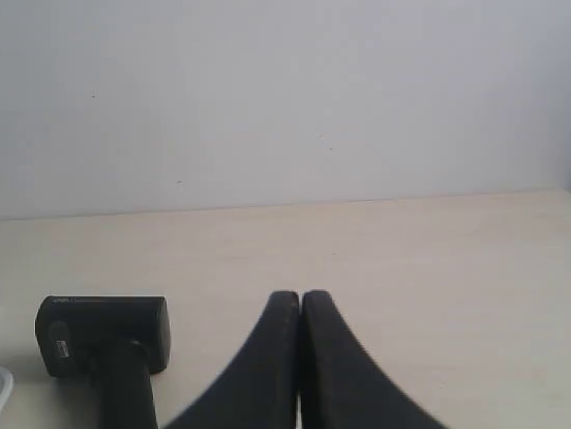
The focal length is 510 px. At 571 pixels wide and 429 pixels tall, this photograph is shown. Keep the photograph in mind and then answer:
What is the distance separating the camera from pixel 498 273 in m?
0.539

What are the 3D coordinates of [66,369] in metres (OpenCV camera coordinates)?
(-0.160, 0.113, 0.389)

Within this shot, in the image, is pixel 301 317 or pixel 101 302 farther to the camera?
pixel 101 302

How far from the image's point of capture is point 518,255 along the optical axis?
56.9 centimetres

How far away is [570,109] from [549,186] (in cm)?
11.1

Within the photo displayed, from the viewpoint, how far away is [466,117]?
2.138ft

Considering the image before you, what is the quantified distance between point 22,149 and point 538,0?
2.138 feet

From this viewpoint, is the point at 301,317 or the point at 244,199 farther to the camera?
the point at 244,199

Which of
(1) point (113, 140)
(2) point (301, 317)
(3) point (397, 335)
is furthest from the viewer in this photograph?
(1) point (113, 140)

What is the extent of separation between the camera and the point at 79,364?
38.6cm

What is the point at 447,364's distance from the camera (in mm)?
423

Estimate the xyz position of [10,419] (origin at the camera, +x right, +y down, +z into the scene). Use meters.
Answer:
(-0.201, 0.149, 0.391)

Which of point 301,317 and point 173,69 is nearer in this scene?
point 301,317

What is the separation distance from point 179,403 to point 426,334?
0.216 metres

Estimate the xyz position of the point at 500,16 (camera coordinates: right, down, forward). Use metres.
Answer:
(0.254, -0.234, 0.590)

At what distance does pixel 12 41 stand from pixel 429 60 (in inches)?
19.22

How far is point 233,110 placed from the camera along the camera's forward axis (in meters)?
0.635

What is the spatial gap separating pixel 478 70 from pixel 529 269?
250 millimetres

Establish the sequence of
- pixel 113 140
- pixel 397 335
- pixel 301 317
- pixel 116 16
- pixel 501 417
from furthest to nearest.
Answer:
1. pixel 113 140
2. pixel 116 16
3. pixel 397 335
4. pixel 501 417
5. pixel 301 317

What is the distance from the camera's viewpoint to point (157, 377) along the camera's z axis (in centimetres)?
42.3

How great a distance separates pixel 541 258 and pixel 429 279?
0.136 metres

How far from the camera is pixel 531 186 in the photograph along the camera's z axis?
70.7 cm

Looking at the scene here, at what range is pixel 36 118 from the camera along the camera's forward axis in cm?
63.1
